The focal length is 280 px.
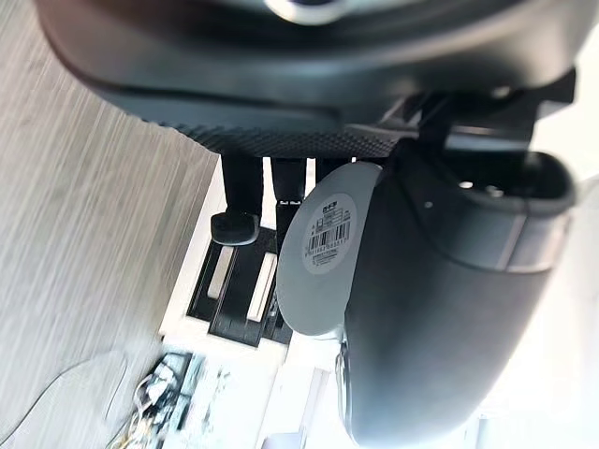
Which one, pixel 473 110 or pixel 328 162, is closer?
pixel 473 110

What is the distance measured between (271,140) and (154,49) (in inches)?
2.07

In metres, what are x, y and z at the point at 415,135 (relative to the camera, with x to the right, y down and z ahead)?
(0.021, -0.021, 0.057)

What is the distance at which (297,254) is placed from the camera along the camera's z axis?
10.9 cm

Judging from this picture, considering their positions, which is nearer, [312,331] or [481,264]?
[481,264]

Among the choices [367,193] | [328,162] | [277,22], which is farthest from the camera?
[328,162]

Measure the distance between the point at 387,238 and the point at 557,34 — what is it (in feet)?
0.125

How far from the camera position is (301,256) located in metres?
0.105

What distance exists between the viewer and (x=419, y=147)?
0.050 m

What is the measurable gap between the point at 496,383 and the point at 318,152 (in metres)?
0.081

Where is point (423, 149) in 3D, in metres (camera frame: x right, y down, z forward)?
(0.019, -0.016, 0.049)

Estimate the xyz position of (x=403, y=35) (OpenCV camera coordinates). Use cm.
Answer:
(1.2, -2.8, 3.8)

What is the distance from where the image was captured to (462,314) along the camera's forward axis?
46 millimetres

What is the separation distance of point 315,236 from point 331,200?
1.4 centimetres

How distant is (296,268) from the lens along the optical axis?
0.108 m

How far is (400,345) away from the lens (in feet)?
0.170

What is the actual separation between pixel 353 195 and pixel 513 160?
46 millimetres

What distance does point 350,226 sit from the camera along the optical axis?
8.5cm

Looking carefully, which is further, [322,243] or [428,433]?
[322,243]

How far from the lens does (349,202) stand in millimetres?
89

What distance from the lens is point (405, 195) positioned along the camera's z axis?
50mm

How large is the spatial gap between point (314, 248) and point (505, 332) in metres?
0.063

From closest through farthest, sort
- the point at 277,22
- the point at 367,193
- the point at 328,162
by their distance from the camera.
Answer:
the point at 277,22
the point at 367,193
the point at 328,162
